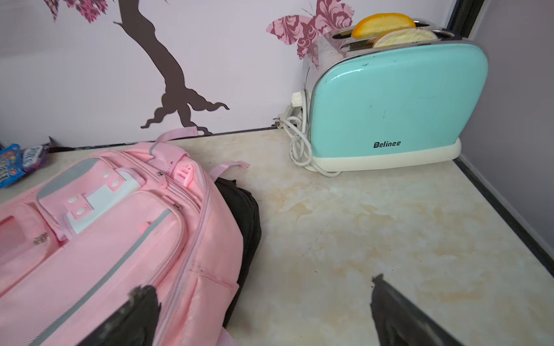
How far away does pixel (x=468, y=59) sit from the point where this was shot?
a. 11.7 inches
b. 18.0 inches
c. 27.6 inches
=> a.
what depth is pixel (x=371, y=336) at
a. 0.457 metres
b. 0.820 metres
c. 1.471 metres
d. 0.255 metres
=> d.
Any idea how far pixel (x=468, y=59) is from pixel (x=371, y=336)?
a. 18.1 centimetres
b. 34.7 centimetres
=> b.
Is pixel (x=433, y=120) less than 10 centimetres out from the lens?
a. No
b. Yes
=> a.
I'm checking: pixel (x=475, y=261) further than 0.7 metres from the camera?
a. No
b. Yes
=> a.
